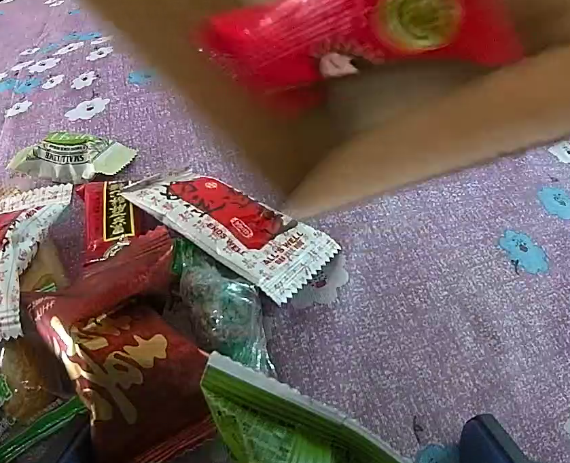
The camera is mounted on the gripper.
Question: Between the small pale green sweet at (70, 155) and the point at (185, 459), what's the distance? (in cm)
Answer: 13.5 cm

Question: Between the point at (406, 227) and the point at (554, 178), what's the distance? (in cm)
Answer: 9.9 cm

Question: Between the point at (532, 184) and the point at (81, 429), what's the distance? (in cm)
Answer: 20.7 cm

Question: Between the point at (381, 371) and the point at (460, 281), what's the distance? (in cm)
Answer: 4.8 cm

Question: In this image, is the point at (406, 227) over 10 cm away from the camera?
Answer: yes

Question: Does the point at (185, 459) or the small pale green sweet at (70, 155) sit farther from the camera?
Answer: the small pale green sweet at (70, 155)

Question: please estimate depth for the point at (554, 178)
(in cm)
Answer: 18.3 cm

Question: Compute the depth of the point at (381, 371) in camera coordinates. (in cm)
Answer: 11.8 cm

